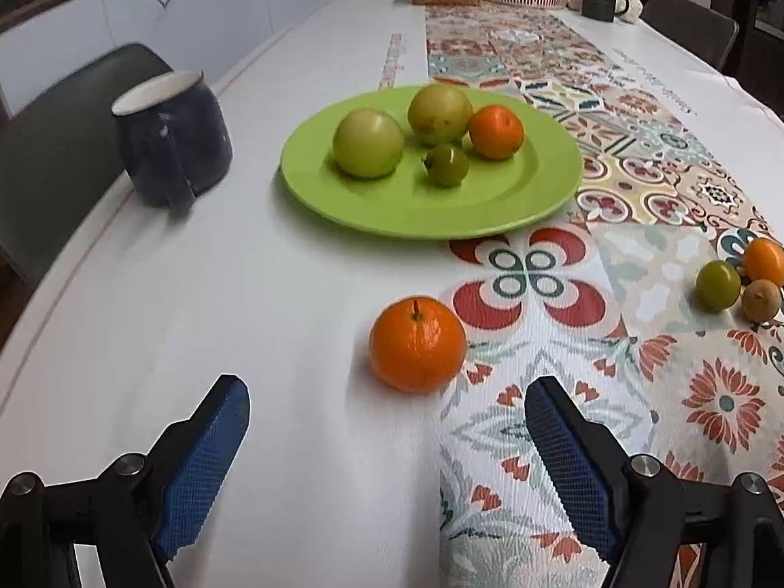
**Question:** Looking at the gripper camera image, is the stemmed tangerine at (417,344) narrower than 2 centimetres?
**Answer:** No

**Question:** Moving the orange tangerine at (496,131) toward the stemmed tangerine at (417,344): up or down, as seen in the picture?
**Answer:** down

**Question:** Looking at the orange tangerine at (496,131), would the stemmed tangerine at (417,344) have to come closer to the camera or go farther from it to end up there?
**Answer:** farther

